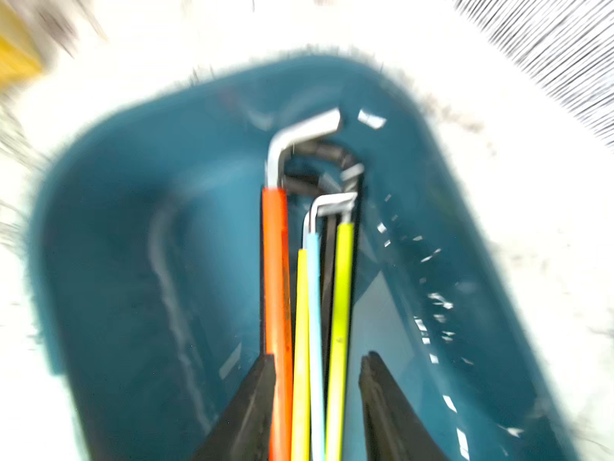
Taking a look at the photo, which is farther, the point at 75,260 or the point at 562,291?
the point at 562,291

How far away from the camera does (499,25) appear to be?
0.624 ft

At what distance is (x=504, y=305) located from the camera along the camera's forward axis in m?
0.108

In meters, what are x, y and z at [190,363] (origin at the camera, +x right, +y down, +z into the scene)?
(-0.065, 0.070, 0.150)

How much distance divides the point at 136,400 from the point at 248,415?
0.076 meters

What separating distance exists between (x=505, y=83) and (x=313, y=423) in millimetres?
273

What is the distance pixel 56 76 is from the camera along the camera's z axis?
0.176 meters

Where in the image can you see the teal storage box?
[118,239]

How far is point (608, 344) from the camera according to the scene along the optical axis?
7.10 inches

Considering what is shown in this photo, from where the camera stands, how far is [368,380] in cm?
8.8

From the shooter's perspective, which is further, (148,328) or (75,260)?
(148,328)

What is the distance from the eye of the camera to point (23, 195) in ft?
0.540

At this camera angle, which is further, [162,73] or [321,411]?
[162,73]

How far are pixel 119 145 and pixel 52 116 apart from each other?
102 mm

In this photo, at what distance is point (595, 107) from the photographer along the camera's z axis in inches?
7.17

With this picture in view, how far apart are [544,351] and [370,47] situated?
0.812ft

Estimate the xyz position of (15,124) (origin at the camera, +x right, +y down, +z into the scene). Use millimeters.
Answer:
(-182, -62, 170)

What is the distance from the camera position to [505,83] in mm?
206
